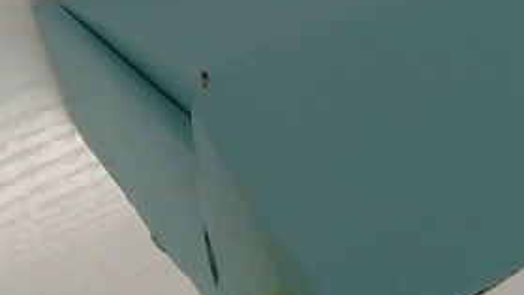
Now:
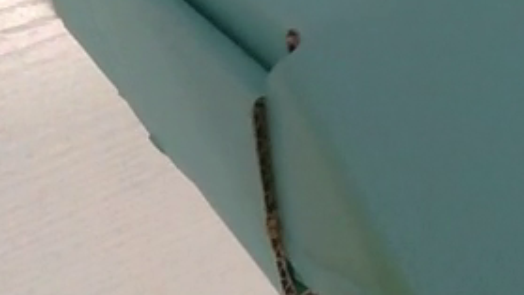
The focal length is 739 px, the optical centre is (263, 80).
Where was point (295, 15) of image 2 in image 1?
moved
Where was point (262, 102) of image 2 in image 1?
moved
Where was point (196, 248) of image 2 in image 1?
out of view
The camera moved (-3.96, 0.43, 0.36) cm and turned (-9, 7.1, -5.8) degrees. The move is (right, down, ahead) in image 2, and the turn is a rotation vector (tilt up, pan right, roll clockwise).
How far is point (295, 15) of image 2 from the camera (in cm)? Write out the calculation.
In image 1: it moved, so can't triangulate
Depth ≈ 9.1 cm
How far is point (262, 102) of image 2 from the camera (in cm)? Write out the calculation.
In image 1: it moved, so can't triangulate
Depth ≈ 8.9 cm
